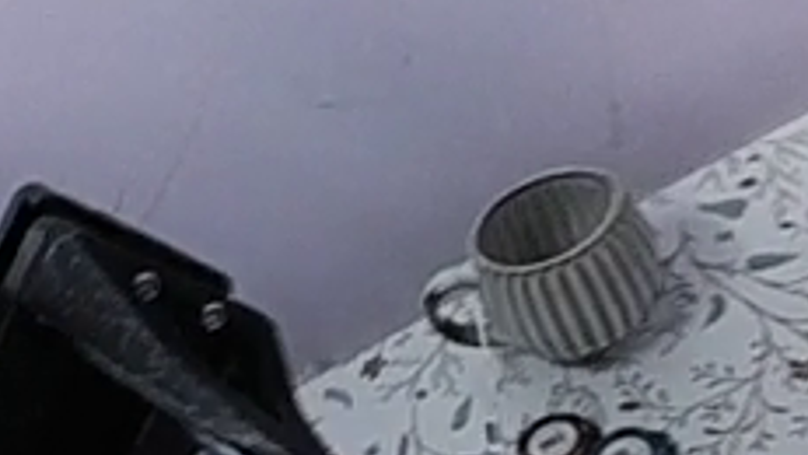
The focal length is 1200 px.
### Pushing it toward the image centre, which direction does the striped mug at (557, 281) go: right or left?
Left

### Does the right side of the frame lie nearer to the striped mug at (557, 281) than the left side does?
Yes

